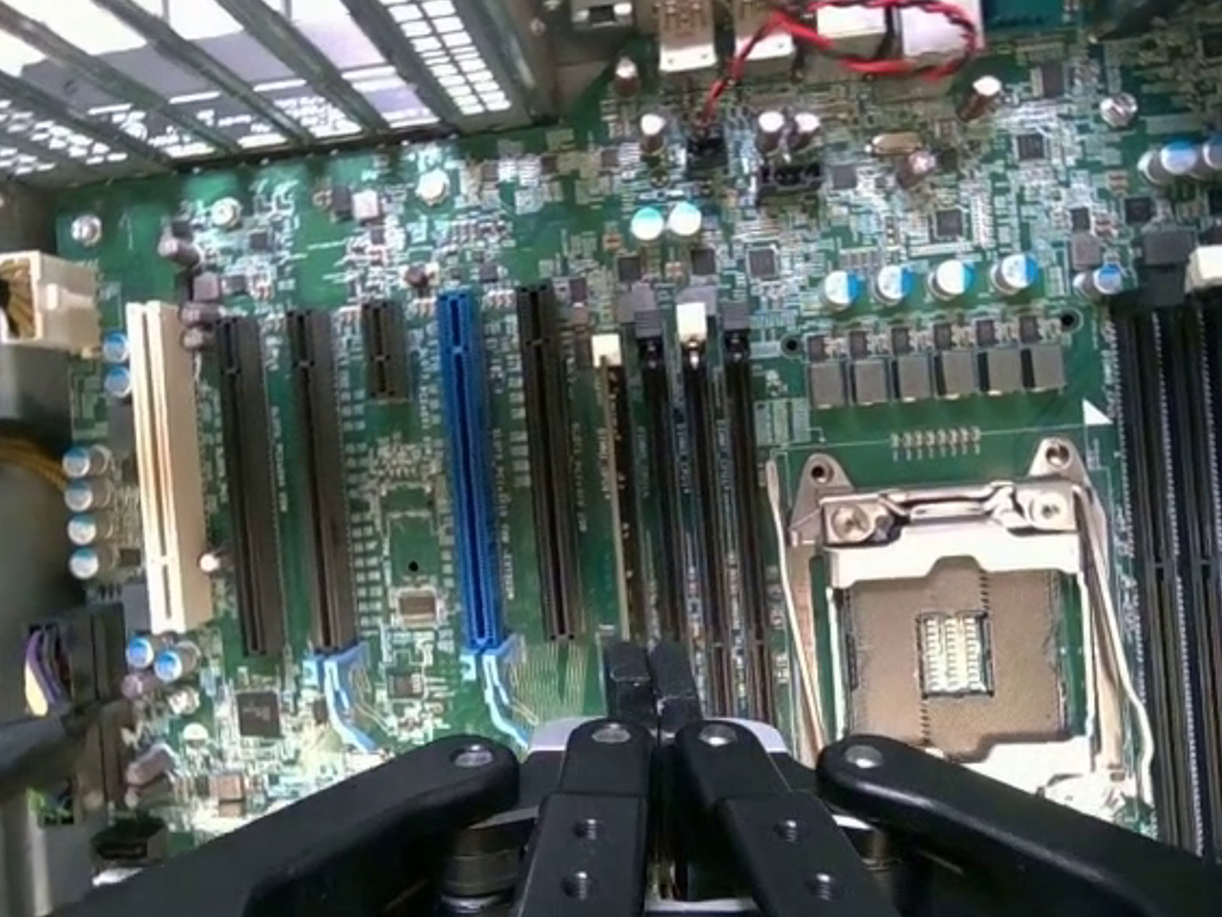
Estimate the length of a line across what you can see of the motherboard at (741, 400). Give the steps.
Real span ≈ 27.4 cm
Opposite edges: (72, 409), (1123, 395)
Span in pixels = sqrt((1123 - 72)^2 + (409 - 395)^2) = 1051 px
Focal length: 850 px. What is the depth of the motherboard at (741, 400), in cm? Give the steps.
Distance from the camera = focal length * real span / span in pixels = 850 * 27.4 / 1051 = 22.2 cm
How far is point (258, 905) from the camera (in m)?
0.076
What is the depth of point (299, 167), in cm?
22.8
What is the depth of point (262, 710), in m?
0.230
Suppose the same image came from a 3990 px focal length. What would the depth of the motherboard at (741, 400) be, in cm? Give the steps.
Distance from the camera = focal length * real span / span in pixels = 3990 * 27.4 / 1051 = 104.0 cm
